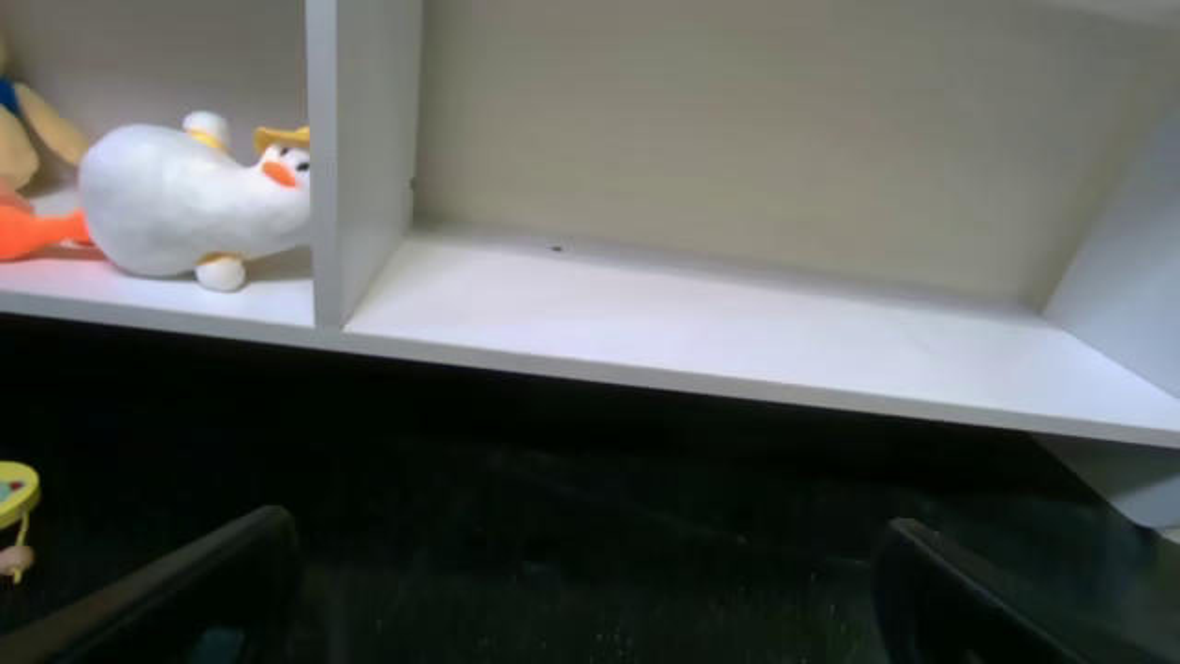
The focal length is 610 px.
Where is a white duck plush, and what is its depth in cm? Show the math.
Location: (190, 213)
Opposite edges: (194, 113), (194, 272)
Size in the image = 272 − 113 = 159 px
Physical size ≈ 8.2 cm
Distance from the camera = focal length × physical size ÷ size in the image = 610 × 8.2 ÷ 159 = 31.5 cm
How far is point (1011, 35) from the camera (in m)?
0.440
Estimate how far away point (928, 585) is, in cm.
8.3
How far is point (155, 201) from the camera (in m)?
0.287
